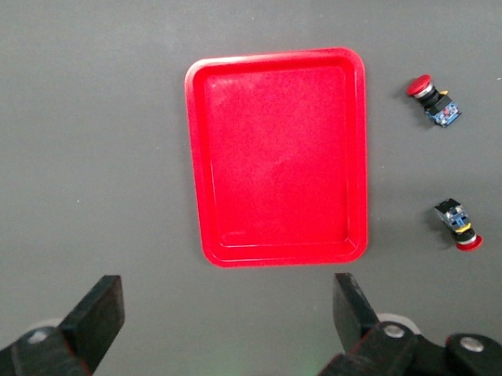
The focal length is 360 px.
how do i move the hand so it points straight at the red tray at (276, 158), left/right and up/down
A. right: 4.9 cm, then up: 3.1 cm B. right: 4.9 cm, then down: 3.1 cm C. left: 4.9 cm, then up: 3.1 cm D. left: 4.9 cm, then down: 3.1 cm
A
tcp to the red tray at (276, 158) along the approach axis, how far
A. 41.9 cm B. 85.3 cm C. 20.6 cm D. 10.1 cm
A
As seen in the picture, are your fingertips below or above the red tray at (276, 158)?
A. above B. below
B
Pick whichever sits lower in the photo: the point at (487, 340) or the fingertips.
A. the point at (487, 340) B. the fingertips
A
